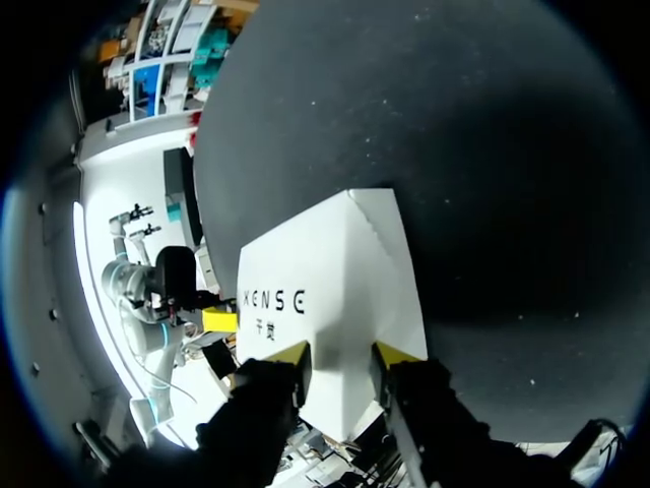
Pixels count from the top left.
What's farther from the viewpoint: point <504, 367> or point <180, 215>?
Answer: point <180, 215>
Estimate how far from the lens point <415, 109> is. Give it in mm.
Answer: 99
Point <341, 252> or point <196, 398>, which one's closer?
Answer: point <341, 252>
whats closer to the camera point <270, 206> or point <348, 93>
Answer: point <348, 93>
